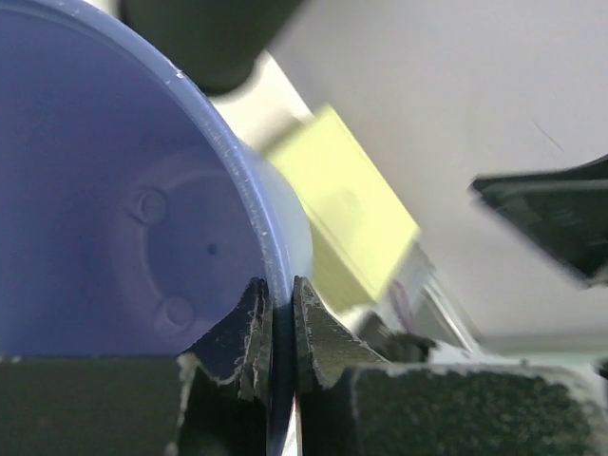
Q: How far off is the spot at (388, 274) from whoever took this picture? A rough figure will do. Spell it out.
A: sixty-four centimetres
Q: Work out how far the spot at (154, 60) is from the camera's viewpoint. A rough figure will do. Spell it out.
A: eleven centimetres
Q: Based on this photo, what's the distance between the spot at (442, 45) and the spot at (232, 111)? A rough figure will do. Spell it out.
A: thirty-three centimetres
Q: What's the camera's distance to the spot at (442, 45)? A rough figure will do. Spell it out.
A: sixty-three centimetres
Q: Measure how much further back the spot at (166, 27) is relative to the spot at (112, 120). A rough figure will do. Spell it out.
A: thirty-five centimetres
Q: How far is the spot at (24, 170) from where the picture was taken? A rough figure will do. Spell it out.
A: eighteen centimetres
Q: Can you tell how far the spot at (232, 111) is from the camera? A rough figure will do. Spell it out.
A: sixty-four centimetres
